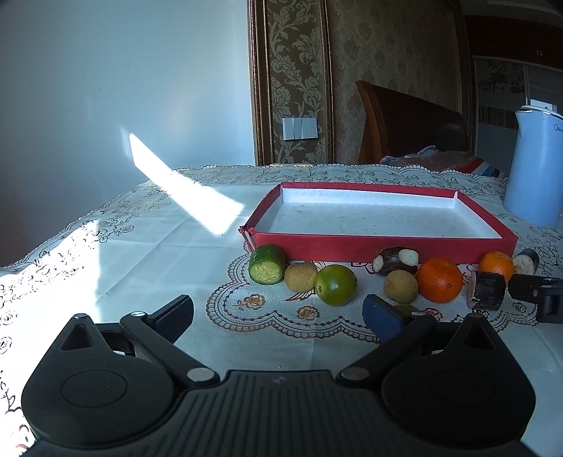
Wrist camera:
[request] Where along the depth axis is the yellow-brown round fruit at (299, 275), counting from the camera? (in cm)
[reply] 21
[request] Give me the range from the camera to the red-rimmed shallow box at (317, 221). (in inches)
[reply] 14
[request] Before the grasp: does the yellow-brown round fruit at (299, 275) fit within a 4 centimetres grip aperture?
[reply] yes
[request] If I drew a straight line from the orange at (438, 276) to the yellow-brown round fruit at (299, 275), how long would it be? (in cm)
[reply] 12
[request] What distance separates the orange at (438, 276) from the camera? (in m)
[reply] 0.19
